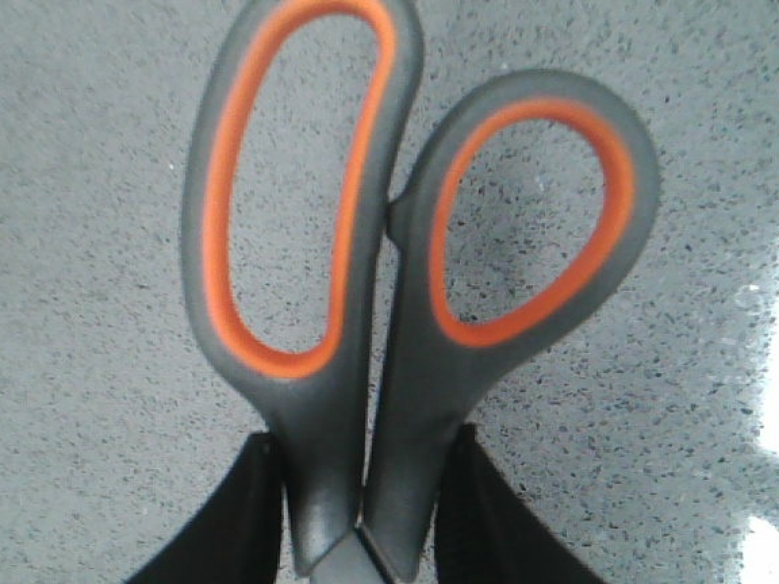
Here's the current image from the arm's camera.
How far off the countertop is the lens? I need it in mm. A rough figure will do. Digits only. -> 289
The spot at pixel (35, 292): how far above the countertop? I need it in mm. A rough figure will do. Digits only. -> 0
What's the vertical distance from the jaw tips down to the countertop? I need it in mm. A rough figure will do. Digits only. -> 181
